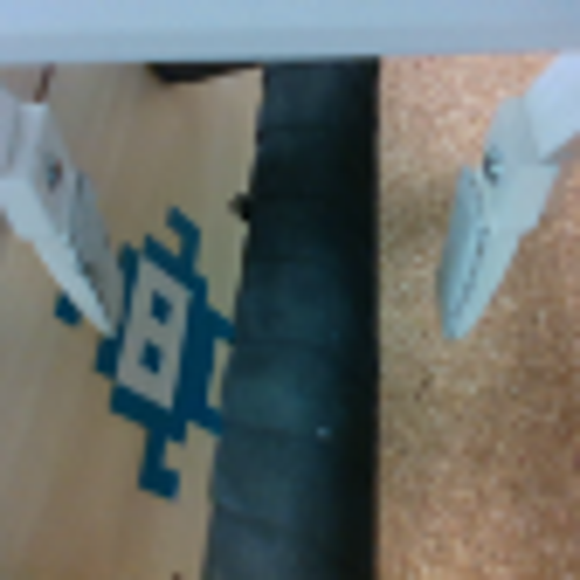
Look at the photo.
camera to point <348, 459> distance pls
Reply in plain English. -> It's 0.144 meters away.
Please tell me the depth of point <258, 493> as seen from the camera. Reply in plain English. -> 0.139 meters or so.
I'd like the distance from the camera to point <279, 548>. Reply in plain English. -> Roughly 0.133 meters from the viewpoint.
